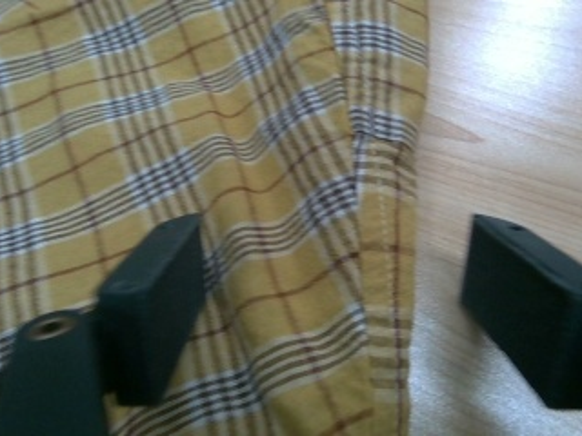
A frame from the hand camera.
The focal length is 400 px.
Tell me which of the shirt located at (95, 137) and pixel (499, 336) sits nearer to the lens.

pixel (499, 336)

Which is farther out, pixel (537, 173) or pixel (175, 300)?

pixel (537, 173)

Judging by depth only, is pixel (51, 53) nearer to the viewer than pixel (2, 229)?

nope

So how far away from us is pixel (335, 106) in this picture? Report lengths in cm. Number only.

11.5

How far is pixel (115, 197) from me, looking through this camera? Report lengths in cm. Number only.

11.8

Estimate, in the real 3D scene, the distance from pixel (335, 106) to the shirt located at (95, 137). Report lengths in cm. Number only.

7.5

